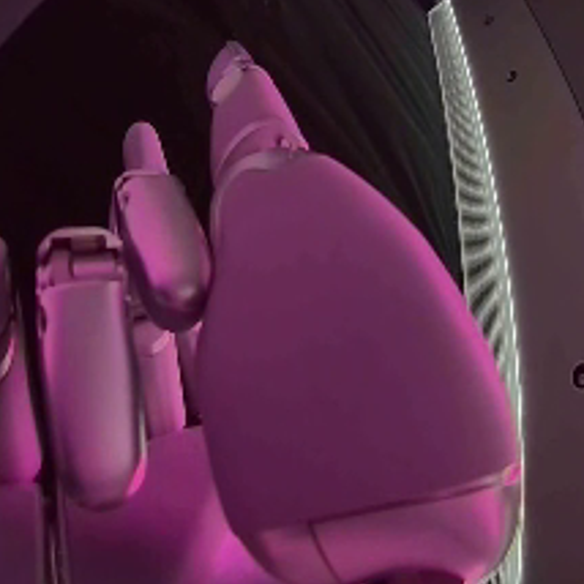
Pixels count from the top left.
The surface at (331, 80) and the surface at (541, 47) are 1.5 metres apart.
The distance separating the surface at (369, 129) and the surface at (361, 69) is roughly 0.3 metres.
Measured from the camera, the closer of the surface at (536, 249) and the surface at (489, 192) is the surface at (536, 249).
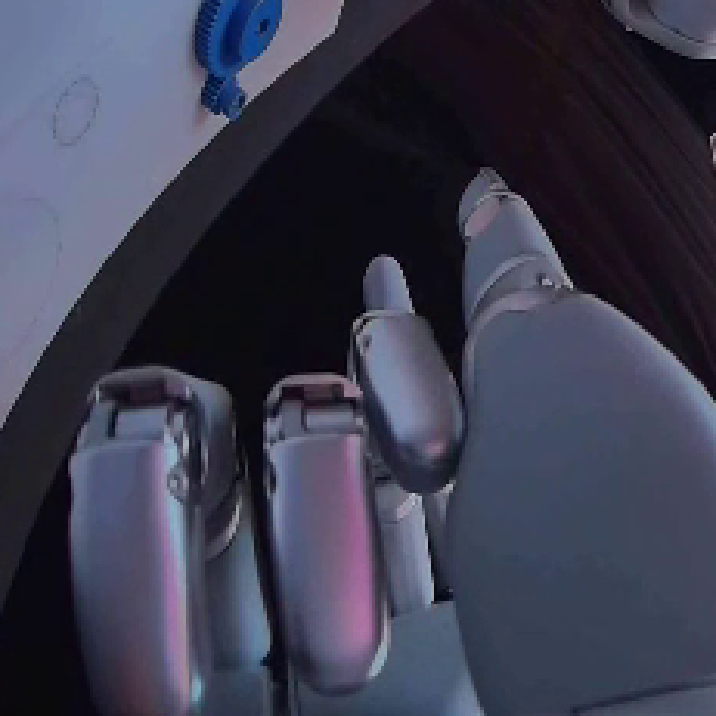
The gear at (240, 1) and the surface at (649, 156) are 1.9 metres apart.
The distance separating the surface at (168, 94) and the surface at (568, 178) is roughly 1.2 metres.
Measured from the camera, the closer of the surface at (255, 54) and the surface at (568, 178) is the surface at (255, 54).
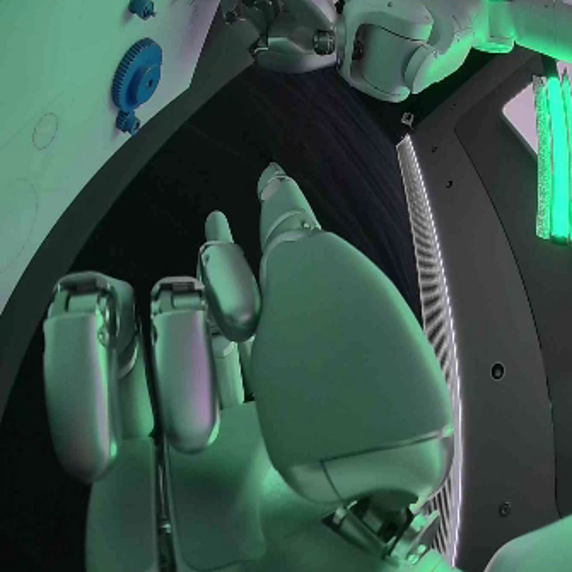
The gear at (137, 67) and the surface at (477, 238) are 2.0 metres apart.
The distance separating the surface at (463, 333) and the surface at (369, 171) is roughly 1.2 metres.
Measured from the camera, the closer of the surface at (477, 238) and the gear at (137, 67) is the gear at (137, 67).
